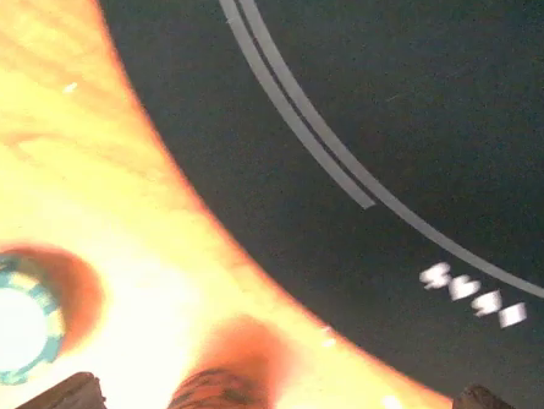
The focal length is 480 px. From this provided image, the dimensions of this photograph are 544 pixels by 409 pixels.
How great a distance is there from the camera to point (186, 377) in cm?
18.0

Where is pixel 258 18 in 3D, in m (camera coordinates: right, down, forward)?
(-0.005, -0.067, 0.179)

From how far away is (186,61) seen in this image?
18.0 centimetres

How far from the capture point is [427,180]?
17.7 cm

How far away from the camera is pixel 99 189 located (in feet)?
0.598

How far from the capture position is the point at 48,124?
183 mm

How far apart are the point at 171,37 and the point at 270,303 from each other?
10.5cm

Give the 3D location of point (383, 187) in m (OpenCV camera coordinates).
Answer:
(0.041, -0.006, 0.177)

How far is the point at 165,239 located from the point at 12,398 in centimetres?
8.7

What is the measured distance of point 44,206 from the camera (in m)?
0.183

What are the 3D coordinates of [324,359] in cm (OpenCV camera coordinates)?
(2.0, 5.9, 17.9)

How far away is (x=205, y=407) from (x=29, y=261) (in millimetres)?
88

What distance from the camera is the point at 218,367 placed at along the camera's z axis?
0.180m

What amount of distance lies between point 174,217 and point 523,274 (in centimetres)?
13.3

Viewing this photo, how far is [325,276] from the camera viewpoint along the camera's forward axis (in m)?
0.177

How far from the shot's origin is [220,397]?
0.155 meters

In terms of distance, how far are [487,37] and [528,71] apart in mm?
20

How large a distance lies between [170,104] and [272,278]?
74 millimetres
